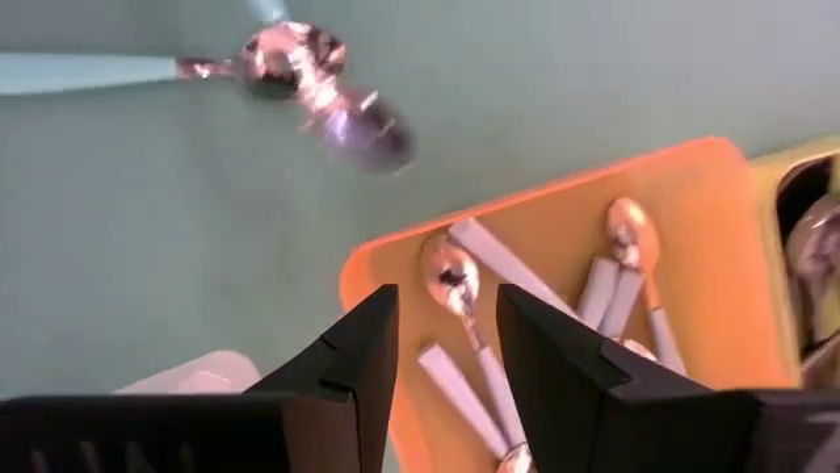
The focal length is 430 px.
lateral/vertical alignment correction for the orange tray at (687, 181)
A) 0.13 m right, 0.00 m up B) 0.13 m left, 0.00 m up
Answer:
A) 0.13 m right, 0.00 m up
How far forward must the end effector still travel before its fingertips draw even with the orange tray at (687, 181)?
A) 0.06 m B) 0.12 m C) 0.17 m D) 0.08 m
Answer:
B) 0.12 m
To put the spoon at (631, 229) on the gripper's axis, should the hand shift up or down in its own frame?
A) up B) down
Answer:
B) down
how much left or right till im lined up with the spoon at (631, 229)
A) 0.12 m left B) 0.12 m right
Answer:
B) 0.12 m right
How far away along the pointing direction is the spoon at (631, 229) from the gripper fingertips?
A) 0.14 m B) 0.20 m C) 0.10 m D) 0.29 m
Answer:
A) 0.14 m
